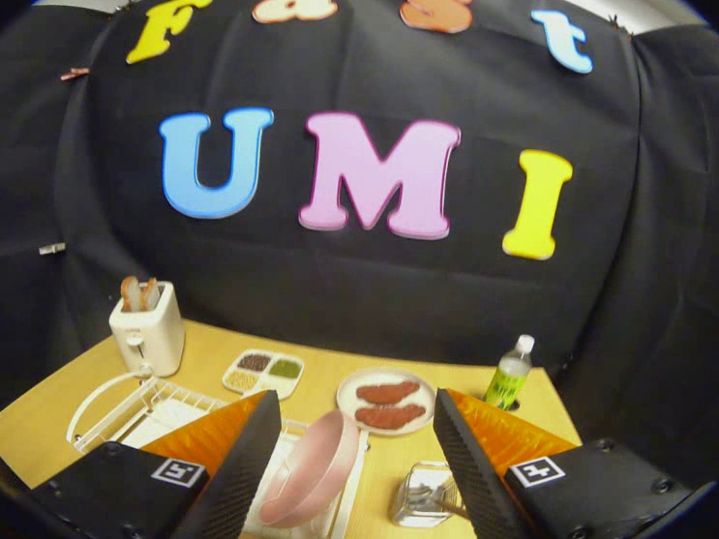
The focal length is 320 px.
Operator: Can you tell how much farther the camera is from the spot at pixel (x=173, y=158) than from the white toaster @ (x=149, y=330)? Report lengths in centimeters.
Robot: 17.3
Operator: What's the depth to the white divided tray @ (x=263, y=372)? Report lengths in centimeters.
Robot: 60.5
Operator: Please estimate how far the spot at pixel (x=196, y=268) lies from the white divided tray @ (x=263, y=372). Report lengths in centimeters.
Robot: 37.9
Operator: is the round white dish @ (x=387, y=400) behind the spot at pixel (x=550, y=340) depth-wise
Robot: no
Operator: So how far is the white toaster @ (x=149, y=330) from the round white dish @ (x=387, y=400)? Report lengths in centimeters.
Robot: 47.7
Operator: Relative to the camera, is the spot at pixel (x=637, y=240) farther off than the spot at pixel (x=171, y=426)?
Robot: yes
Operator: Find how much deeper the spot at pixel (x=227, y=337) is than the spot at pixel (x=230, y=399) in this image. Report lengths in centimeters.
Robot: 21.2
Operator: Need depth of the spot at pixel (x=196, y=268) from the camera. Report lengths in centimeters.
Robot: 77.1
